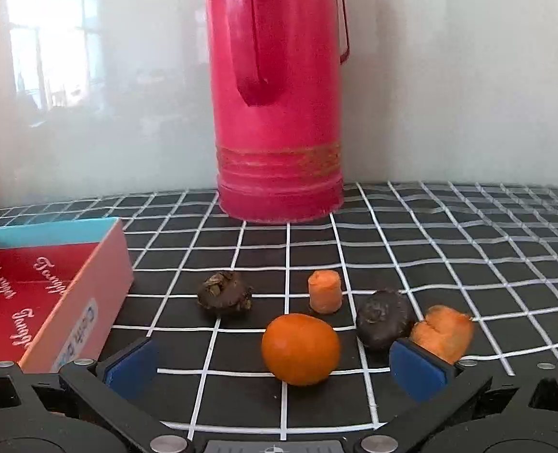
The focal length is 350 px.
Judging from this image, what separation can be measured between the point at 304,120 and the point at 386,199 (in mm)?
150

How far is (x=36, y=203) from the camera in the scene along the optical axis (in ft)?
1.716

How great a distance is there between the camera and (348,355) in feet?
0.653

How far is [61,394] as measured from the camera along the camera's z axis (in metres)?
0.070

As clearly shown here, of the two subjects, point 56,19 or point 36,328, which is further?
point 56,19

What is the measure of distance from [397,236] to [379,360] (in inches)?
6.51

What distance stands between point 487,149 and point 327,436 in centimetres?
49.7

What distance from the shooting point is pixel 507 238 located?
1.065ft

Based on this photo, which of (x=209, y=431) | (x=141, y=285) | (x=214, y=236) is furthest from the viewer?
(x=214, y=236)

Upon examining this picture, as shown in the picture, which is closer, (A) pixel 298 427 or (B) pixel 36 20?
(A) pixel 298 427

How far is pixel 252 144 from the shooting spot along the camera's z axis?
351 millimetres

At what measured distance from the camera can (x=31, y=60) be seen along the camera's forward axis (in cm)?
43.0

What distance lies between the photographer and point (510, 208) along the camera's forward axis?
0.395 m

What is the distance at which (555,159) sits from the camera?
0.477 meters

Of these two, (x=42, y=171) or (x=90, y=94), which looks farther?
(x=42, y=171)

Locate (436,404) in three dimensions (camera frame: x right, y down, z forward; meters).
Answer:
(0.034, 0.037, 0.064)

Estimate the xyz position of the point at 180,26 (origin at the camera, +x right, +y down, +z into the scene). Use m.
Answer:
(-0.132, -0.277, 0.424)

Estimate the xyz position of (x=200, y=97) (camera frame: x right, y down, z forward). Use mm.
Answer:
(-106, -178, 465)

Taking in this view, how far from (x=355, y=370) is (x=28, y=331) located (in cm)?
23.4

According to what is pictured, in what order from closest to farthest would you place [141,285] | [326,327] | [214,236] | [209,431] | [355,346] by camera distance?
[209,431] < [326,327] < [355,346] < [141,285] < [214,236]

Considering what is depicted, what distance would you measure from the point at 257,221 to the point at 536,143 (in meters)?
0.476

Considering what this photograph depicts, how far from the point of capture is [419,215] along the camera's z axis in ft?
1.249

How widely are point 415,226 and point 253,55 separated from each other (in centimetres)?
23.0
